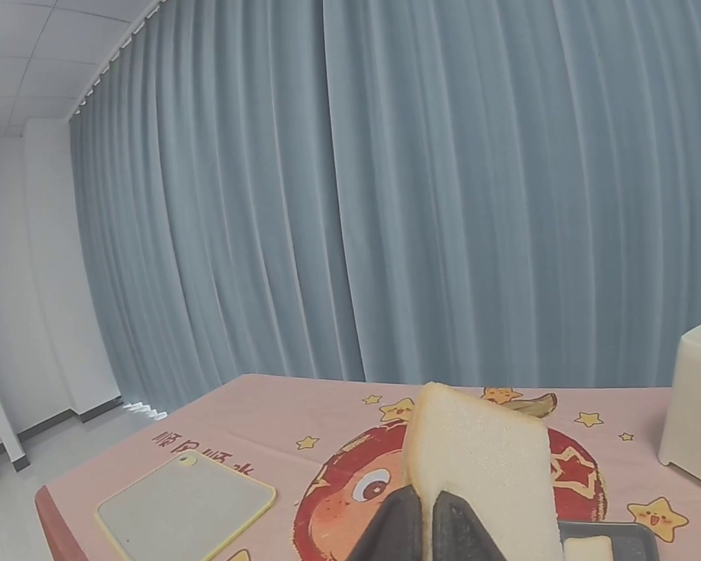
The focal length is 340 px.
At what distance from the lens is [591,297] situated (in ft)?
2.648

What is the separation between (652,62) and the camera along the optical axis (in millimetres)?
610

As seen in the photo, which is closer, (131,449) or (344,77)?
(131,449)

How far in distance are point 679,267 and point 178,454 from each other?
1283mm

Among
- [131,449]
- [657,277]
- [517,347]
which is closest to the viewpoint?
[131,449]

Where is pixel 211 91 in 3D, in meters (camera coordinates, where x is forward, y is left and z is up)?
(1.544, 0.703, 0.915)

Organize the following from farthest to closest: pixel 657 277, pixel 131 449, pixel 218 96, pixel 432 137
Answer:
pixel 218 96 → pixel 432 137 → pixel 657 277 → pixel 131 449

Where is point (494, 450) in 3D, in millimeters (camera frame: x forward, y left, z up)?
(89, -43, -53)

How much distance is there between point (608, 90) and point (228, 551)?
1.262 m

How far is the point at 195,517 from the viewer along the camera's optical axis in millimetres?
356

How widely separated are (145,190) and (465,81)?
6.465 feet

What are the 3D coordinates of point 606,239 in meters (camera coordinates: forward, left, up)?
(0.774, -0.706, 0.139)

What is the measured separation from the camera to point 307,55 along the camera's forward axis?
3.951 feet

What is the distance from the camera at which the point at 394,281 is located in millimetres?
1176

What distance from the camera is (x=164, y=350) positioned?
7.366ft

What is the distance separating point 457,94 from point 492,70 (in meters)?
0.130

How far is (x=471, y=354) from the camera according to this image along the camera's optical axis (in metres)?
1.058

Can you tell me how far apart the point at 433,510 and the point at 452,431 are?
0.026 metres

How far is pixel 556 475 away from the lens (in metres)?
0.290

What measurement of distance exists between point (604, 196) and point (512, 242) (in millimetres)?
306

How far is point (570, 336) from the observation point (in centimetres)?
86.1

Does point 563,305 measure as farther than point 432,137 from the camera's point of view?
No

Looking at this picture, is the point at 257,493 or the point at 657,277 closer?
the point at 257,493
